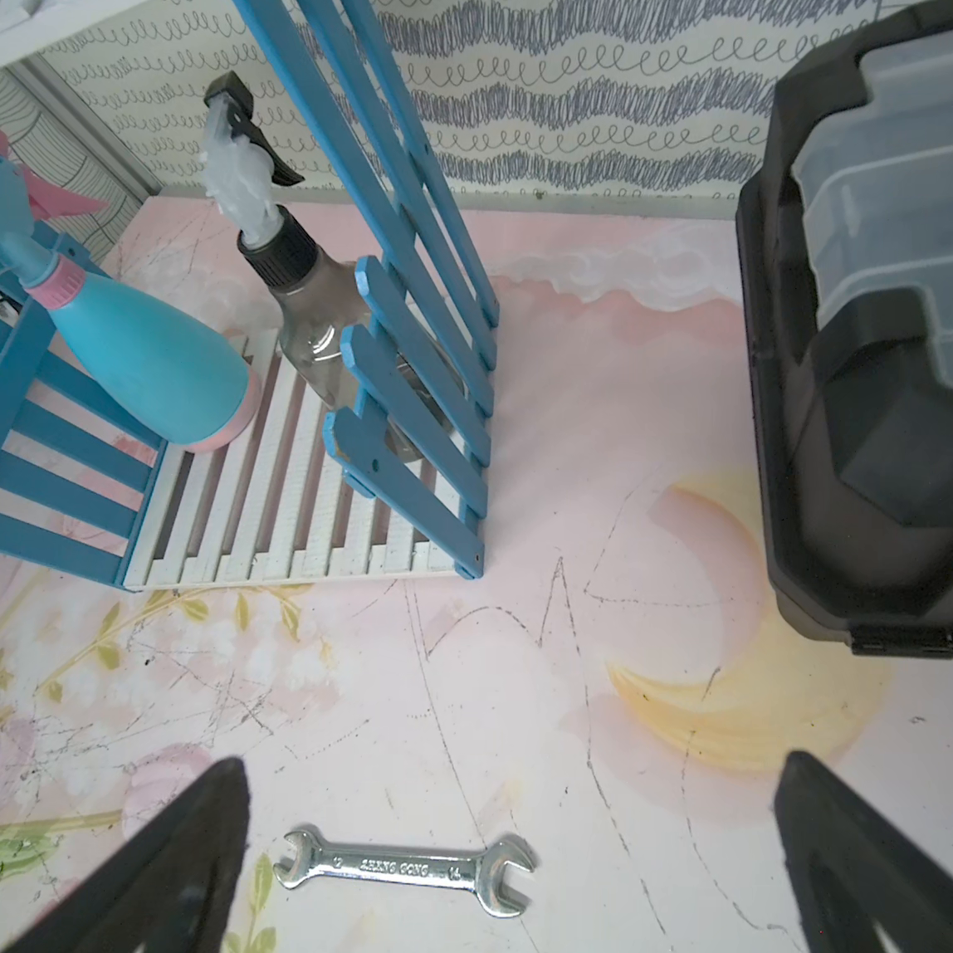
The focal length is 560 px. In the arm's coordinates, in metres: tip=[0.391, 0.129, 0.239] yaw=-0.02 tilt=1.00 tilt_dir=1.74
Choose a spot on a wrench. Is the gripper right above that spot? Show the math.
Wrench: pixel (471, 873)
Spot straight below the gripper: (629, 801)
Error right in the picture ≈ -0.083 m
Error up in the picture ≈ -0.031 m
Picture right, in the arm's axes = (cos(yaw), sin(yaw)) = (cos(-0.02), sin(-0.02)) = (1.000, -0.020)
Picture up, in the arm's axes = (-sin(yaw), cos(yaw)) = (0.020, 1.000)
Move = error right × picture right + error up × picture up = -0.083 × (1.000, -0.020) + (-0.031) × (0.020, 1.000) = (-0.084, -0.029) m
New position = tip + move = (0.391, 0.129) + (-0.084, -0.029) = (0.307, 0.100) m
Distance to move = √((-0.084)² + (-0.029)²) = 0.089 m
Lined up (within 0.02 m)? 0.089 ≥ 0.02, so no
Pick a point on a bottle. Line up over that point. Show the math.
Bottle: pixel (161, 362)
Spot straight below the gripper: (629, 801)
Error right in the picture ≈ -0.285 m
Error up in the picture ≈ 0.242 m
Picture right, in the arm's axes = (cos(yaw), sin(yaw)) = (cos(-0.02), sin(-0.02)) = (1.000, -0.020)
Picture up, in the arm's axes = (-sin(yaw), cos(yaw)) = (0.020, 1.000)
Move = error right × picture right + error up × picture up = -0.285 × (1.000, -0.020) + 0.242 × (0.020, 1.000) = (-0.280, 0.248) m
New position = tip + move = (0.391, 0.129) + (-0.280, 0.248) = (0.111, 0.377) m
Distance to move = √((-0.280)² + 0.248²) = 0.374 m
Lined up to begin with (within 0.02 m)? 0.374 ≥ 0.02, so no
